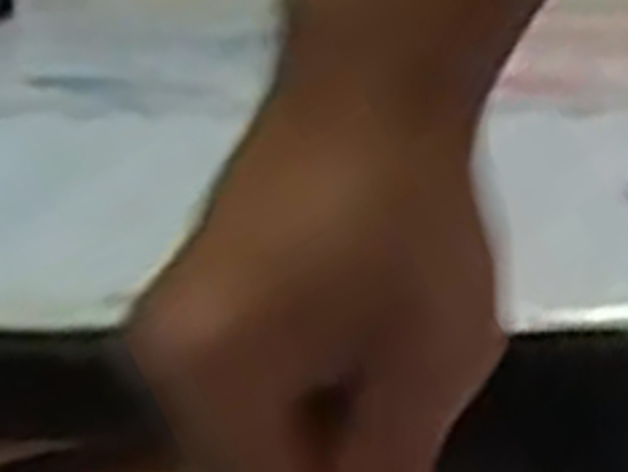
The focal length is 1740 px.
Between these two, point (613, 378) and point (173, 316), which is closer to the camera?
point (173, 316)

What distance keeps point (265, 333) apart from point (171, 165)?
788 millimetres

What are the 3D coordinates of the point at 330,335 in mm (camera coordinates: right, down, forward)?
(4, 22, 396)

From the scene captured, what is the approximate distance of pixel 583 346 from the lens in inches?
30.56

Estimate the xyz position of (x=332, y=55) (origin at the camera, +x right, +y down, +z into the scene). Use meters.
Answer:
(0.004, -0.044, 0.425)

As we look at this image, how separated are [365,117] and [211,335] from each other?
6.4 cm

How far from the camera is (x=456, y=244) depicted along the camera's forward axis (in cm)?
40.3

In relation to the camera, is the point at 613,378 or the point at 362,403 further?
the point at 613,378

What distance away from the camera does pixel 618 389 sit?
2.559 ft

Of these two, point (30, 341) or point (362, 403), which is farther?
point (30, 341)

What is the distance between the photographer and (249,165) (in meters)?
0.418

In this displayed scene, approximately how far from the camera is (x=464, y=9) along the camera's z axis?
0.408 meters

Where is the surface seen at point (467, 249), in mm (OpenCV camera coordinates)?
(35, 3, 404)

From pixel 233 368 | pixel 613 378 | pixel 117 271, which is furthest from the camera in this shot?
pixel 117 271

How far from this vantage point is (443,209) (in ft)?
1.330

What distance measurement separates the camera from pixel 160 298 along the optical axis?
39.3cm

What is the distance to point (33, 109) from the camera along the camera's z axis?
117.3 centimetres

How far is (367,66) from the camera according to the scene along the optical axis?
419mm

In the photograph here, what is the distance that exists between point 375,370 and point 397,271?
2.3 centimetres

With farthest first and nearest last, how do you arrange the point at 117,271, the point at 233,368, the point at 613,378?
the point at 117,271
the point at 613,378
the point at 233,368

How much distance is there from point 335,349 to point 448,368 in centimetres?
2.7

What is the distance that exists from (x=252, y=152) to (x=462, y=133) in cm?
5.4

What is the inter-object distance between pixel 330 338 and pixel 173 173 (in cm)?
78.6
